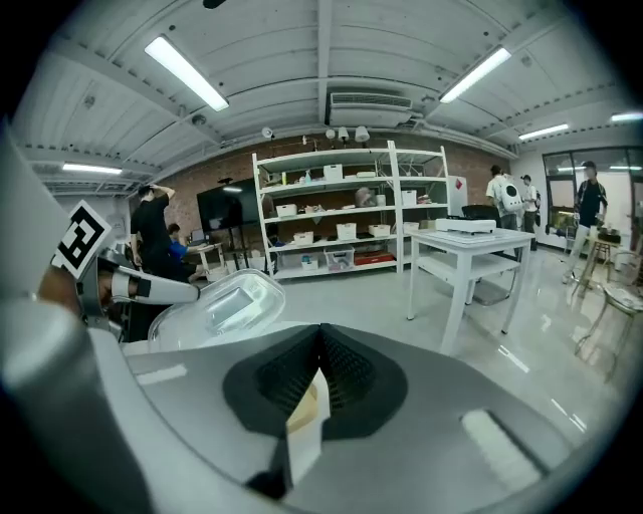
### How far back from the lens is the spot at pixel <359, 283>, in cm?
It's 201.9 centimeters away.

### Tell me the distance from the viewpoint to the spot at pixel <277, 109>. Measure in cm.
About 191.6 centimeters.

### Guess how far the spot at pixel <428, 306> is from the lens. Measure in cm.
Depth: 125.6 centimeters.

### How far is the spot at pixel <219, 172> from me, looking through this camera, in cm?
243.7 centimeters or so.

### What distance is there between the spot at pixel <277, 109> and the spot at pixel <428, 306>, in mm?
Looks like 3409 millimeters.

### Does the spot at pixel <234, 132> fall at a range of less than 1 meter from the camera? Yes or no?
no

